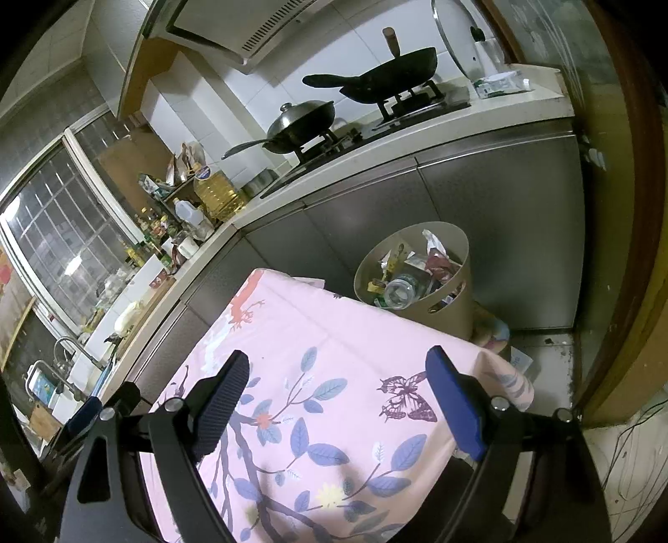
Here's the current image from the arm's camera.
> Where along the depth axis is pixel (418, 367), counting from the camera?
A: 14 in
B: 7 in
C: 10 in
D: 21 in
C
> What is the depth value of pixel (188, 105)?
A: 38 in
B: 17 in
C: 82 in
A
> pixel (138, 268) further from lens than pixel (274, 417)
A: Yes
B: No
A
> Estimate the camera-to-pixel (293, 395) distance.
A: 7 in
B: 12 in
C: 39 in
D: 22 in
B
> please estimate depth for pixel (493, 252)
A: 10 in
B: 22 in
B
